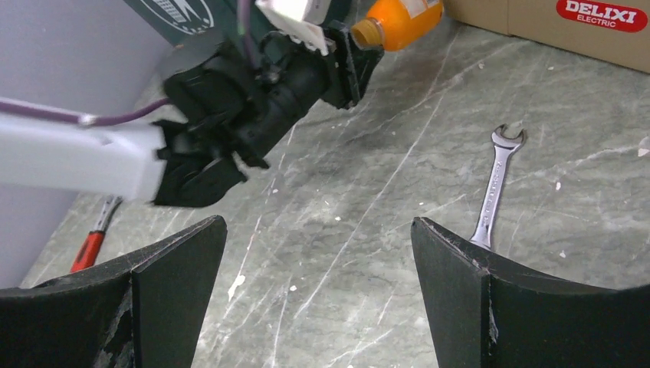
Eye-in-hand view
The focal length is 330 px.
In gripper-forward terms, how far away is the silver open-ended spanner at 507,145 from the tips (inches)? about 6.9 inches
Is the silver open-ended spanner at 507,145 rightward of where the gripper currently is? yep
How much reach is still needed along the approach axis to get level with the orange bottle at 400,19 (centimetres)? about 31.7 centimetres
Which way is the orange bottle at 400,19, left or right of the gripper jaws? right
